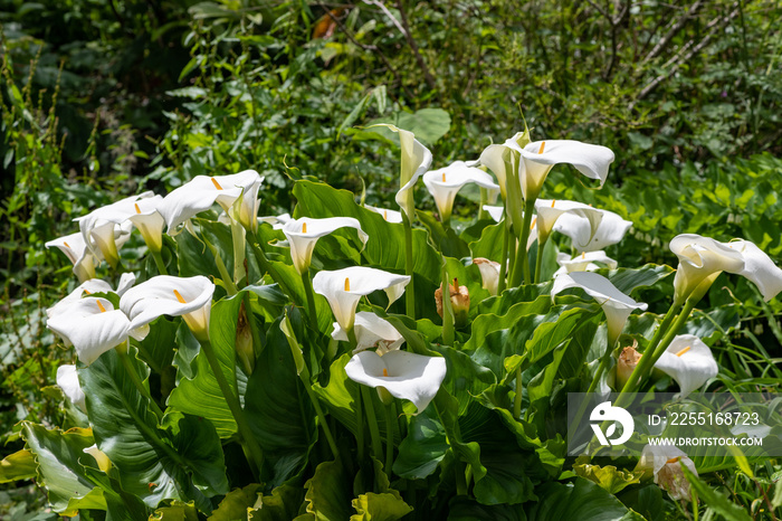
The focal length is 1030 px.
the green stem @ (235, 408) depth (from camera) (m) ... 1.4
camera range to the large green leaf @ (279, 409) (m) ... 1.5
